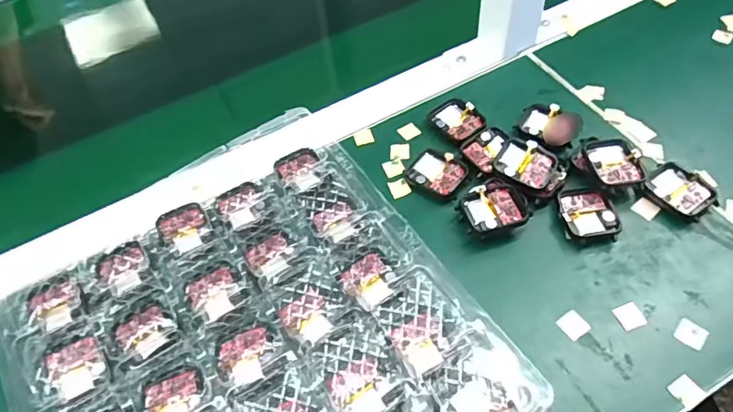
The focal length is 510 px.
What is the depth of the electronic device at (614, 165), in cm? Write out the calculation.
Opposite edges: (586, 163), (640, 163)
True span ~ 4.1 cm
Apparent span = 640 - 586 = 54 px
Depth = focal length * true span / apparent span = 510 * 4.1 / 54 = 38.7 cm
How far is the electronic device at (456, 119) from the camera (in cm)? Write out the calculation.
Opposite edges: (435, 131), (473, 103)
True span ~ 4.0 cm
Apparent span = sqrt((473 - 435)**2 + (131 - 103)**2) = 47 px
Depth = focal length * true span / apparent span = 510 * 4.0 / 47 = 43.4 cm
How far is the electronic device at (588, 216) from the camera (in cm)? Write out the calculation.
Opposite edges: (559, 218), (620, 218)
True span ~ 4.4 cm
Apparent span = 620 - 559 = 61 px
Depth = focal length * true span / apparent span = 510 * 4.4 / 61 = 36.8 cm
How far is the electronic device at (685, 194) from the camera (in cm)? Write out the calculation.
Opposite edges: (651, 172), (717, 205)
True span ~ 5.4 cm
Apparent span = sqrt((717 - 651)**2 + (205 - 172)**2) = 74 px
Depth = focal length * true span / apparent span = 510 * 5.4 / 74 = 37.2 cm
